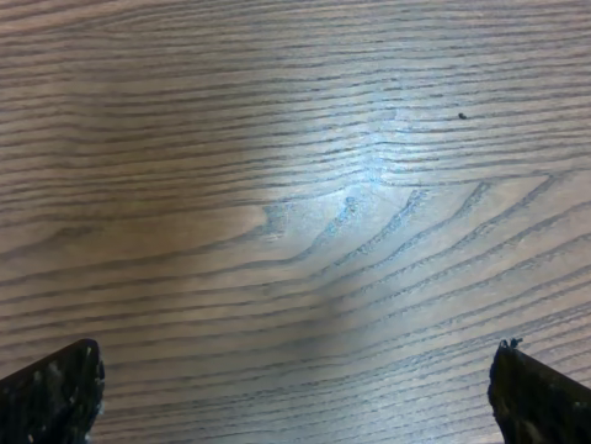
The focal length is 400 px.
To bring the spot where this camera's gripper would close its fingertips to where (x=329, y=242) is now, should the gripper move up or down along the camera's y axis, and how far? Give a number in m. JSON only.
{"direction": "up", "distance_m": 0.025}

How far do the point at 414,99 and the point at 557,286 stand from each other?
0.111m

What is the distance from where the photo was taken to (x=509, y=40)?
0.579ft

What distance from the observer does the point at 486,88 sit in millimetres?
177

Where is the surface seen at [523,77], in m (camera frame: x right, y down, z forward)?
(0.104, -0.066, 0.178)

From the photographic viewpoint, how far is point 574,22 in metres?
0.178

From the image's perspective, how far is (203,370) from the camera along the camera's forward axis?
17.9 cm

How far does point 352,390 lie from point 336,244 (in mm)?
68

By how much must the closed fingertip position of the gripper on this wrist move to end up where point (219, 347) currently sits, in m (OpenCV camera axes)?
(-0.035, 0.022, 0.084)

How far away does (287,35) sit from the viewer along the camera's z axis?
6.74 inches

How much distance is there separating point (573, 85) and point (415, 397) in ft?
0.530

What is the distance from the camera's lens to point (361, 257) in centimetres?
18.0

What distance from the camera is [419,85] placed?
6.92 inches

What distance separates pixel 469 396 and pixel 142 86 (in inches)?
8.04

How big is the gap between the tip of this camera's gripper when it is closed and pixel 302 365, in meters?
0.092

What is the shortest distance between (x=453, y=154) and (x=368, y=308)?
0.079 meters

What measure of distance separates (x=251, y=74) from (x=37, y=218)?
11.0 cm

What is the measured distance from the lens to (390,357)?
0.603 ft

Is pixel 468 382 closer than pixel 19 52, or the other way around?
pixel 19 52

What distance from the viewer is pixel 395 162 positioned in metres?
0.178

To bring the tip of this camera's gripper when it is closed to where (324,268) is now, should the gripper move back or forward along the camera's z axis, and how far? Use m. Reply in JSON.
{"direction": "forward", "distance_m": 0.084}

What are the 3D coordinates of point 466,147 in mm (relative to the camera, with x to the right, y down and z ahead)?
(77, -34, 179)

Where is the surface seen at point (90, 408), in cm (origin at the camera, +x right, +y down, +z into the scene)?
(-4.6, 4.2, 9.0)
